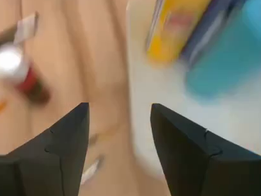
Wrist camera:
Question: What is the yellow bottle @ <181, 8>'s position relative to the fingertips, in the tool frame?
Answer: 6.2 cm right / 5.6 cm up / 11.0 cm forward

